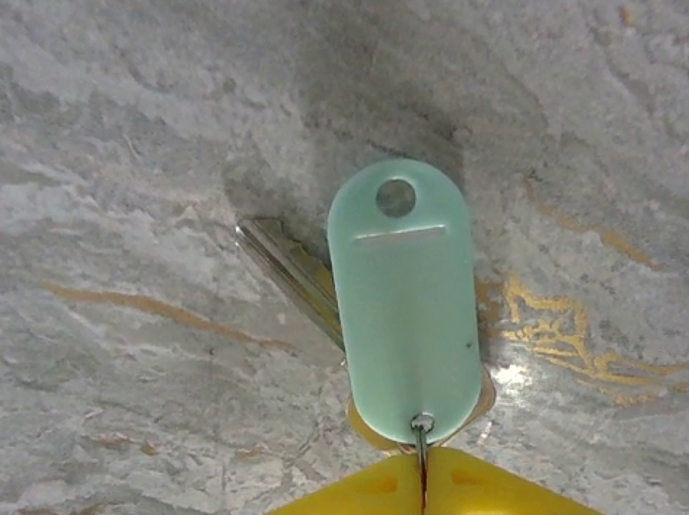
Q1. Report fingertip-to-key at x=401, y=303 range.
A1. 3.0 cm.

